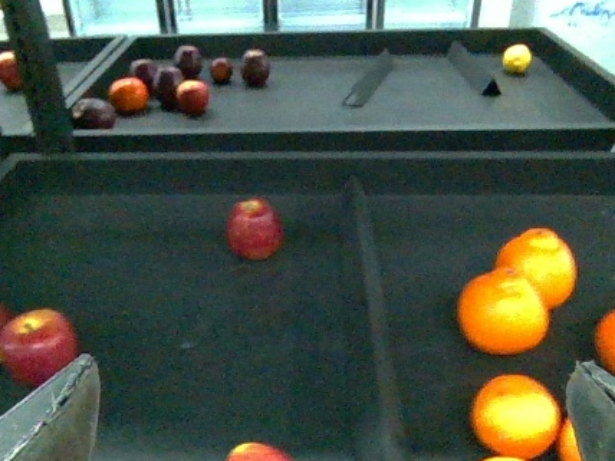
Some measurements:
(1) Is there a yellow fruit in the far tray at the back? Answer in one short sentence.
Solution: Yes, a yellow fruit sits in the far tray.
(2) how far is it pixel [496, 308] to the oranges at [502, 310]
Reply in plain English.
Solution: The 3D distance between pixel [496, 308] and the oranges at [502, 310] comes to 0.007 metres.
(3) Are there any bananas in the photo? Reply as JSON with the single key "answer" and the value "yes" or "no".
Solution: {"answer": "no"}
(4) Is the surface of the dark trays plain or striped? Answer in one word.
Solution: Plain
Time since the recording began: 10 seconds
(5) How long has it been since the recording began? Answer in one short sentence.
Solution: It has been 10 seconds since the recording began.
